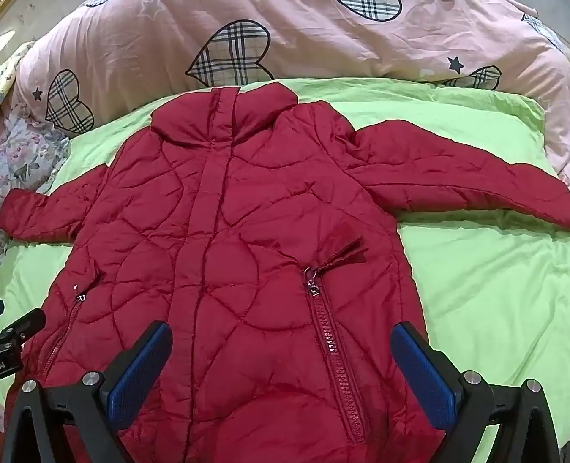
> From the camera, how far is point (350,33)?
about 40.5 cm
> Identify the one closer to the camera: point (335,116) or point (375,193).
point (375,193)
> Taking 10 cm as the threshold, is point (404,210) beyond it from the camera? Yes or no?
yes
> Is point (137,267) or is point (467,276) the farther one from the camera?
point (137,267)
> At what distance from the camera does point (372,387) appear?
about 16.4 cm
